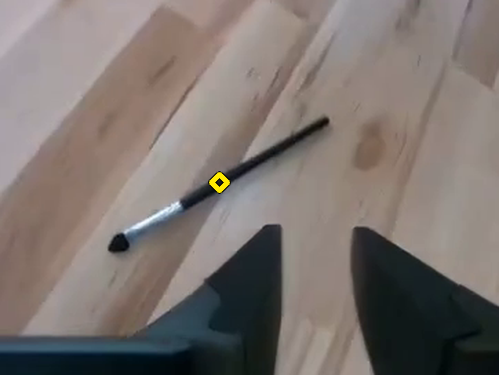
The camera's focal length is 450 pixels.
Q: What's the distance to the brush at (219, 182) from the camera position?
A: 23.9 cm
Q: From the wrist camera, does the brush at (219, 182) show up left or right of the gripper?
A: left
